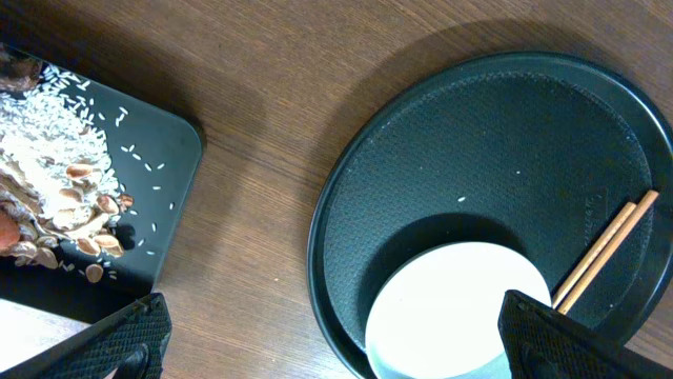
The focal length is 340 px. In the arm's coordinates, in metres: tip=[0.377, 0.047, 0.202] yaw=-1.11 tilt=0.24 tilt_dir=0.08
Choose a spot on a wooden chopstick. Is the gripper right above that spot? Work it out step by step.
Wooden chopstick: at (650, 196)
Spot straight below the gripper: (315, 172)
Gap right in the picture ≈ 0.327 m
Gap up in the picture ≈ -0.024 m
Picture right, in the arm's axes = (cos(yaw), sin(yaw)) = (cos(-1.11), sin(-1.11)) = (0.445, -0.896)
Picture up, in the arm's axes = (-sin(yaw), cos(yaw)) = (0.896, 0.445)
Move = gap right × picture right + gap up × picture up = 0.327 × (0.445, -0.896) + (-0.024) × (0.896, 0.445) = (0.124, -0.304) m
Target = tip + move = (0.377, 0.047) + (0.124, -0.304) = (0.501, -0.257) m
Length of the move = √(0.124² + (-0.304)²) = 0.328 m
Lined up (within 0.02 m)? 0.328 ≥ 0.02, so no
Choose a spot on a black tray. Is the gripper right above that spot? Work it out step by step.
Black tray: at (524, 133)
Spot straight below the gripper: (315, 172)
Gap right in the picture ≈ 0.190 m
Gap up in the picture ≈ 0.036 m
Picture right, in the arm's axes = (cos(yaw), sin(yaw)) = (cos(-1.11), sin(-1.11)) = (0.445, -0.896)
Picture up, in the arm's axes = (-sin(yaw), cos(yaw)) = (0.896, 0.445)
Move = gap right × picture right + gap up × picture up = 0.190 × (0.445, -0.896) + 0.036 × (0.896, 0.445) = (0.117, -0.154) m
Target = tip + move = (0.377, 0.047) + (0.117, -0.154) = (0.494, -0.107) m
Length of the move = √(0.117² + (-0.154)²) = 0.193 m
Lined up (within 0.02 m)? 0.193 ≥ 0.02, so no
